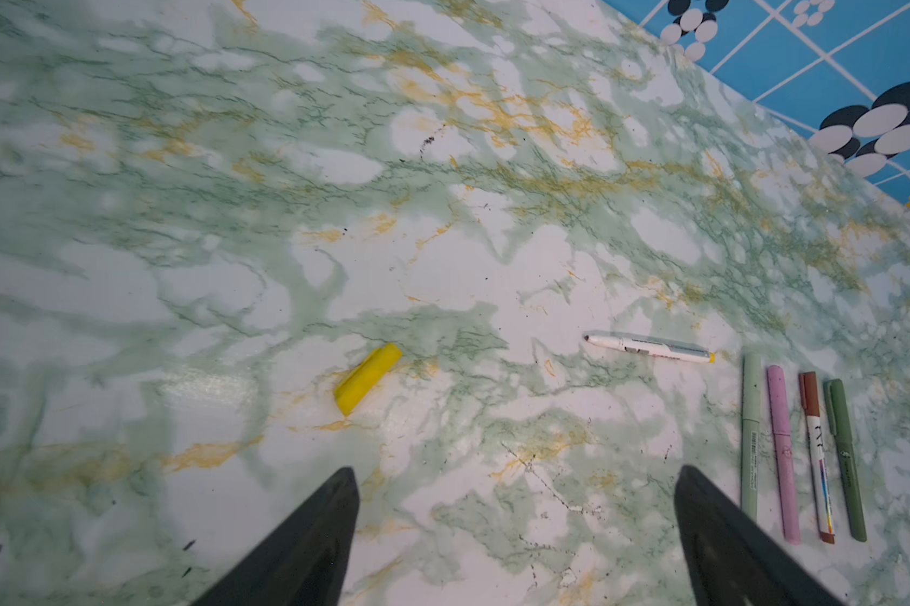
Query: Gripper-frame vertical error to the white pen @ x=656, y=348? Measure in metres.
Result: 0.086 metres down
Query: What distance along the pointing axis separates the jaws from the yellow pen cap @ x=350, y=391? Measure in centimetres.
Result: 8.5 centimetres
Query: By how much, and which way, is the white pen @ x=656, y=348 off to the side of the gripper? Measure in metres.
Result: 0.116 metres to the right
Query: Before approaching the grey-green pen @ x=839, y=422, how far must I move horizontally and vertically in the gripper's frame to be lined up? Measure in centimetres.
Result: 33.1 centimetres to the right, 19.7 centimetres down
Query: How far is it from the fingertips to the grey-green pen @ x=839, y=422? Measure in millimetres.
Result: 435 millimetres
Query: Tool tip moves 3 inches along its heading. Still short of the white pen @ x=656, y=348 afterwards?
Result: yes
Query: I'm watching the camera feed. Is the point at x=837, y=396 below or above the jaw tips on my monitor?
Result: above
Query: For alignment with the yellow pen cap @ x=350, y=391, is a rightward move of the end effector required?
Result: no
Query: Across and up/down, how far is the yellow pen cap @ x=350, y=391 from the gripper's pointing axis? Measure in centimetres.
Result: 8.5 centimetres to the left, 4.8 centimetres down
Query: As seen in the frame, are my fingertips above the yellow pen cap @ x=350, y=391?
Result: no
